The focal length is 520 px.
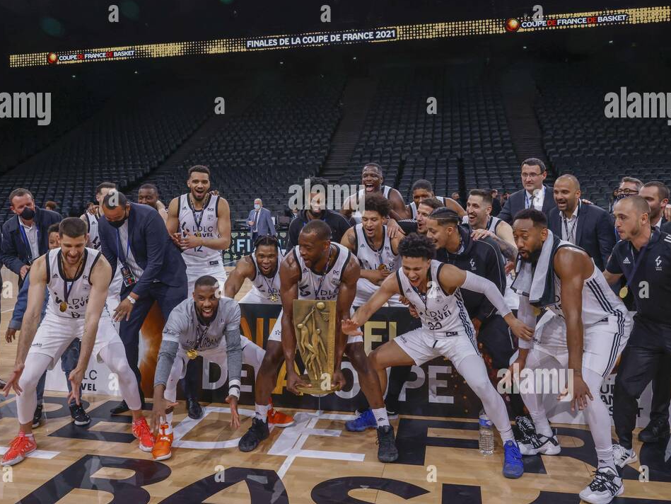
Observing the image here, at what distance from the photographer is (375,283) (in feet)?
15.9

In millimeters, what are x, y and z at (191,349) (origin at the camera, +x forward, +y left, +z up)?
(4225, 1164, -784)

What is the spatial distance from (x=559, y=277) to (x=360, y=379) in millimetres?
1629

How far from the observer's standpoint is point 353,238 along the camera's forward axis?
4.84m

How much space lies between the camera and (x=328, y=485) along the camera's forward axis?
338cm

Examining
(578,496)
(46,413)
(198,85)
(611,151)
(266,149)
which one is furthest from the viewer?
(198,85)

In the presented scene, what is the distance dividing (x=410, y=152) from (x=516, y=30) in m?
6.57

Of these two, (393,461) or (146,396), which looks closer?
(393,461)

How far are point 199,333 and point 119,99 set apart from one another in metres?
22.0

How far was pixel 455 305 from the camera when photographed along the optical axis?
149 inches

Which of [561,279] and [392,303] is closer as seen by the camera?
[561,279]

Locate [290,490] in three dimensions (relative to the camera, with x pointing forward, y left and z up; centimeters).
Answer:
(329, 28, -148)

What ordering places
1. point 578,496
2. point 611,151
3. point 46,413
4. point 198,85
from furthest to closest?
1. point 198,85
2. point 611,151
3. point 46,413
4. point 578,496

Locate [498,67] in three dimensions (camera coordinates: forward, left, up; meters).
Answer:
(21.07, -6.63, 7.53)

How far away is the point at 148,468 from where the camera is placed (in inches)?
141

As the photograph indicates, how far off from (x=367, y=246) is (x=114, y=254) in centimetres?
225

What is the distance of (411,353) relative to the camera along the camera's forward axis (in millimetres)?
3843

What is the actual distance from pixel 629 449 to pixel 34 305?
4224mm

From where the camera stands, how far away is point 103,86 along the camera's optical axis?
76.6ft

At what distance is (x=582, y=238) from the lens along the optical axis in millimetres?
4474

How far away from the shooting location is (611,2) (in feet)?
59.5

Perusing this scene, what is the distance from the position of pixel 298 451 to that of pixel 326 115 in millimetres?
17410

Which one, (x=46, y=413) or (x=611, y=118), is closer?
(x=46, y=413)
